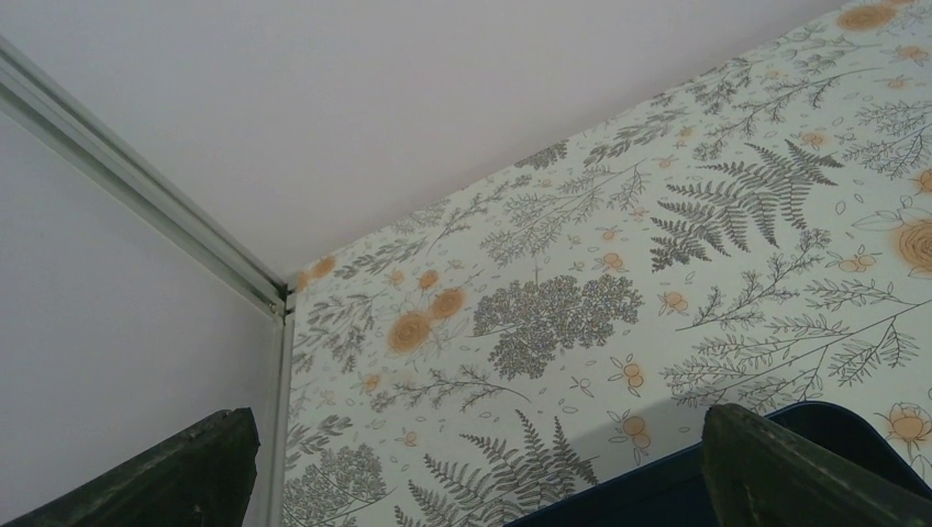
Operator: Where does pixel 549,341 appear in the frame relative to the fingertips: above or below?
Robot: above
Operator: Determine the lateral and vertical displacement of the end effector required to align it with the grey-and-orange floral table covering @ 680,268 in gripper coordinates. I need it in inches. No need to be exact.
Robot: right by 6 inches; down by 3 inches
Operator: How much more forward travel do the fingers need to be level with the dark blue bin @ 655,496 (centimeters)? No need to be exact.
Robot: 11 centimeters
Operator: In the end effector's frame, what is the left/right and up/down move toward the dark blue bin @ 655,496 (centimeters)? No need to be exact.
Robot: right by 10 centimeters; down by 15 centimeters
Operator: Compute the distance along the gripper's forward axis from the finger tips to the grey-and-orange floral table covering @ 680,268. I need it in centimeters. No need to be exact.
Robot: 24 centimeters
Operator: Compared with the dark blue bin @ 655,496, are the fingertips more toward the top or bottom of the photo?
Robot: top
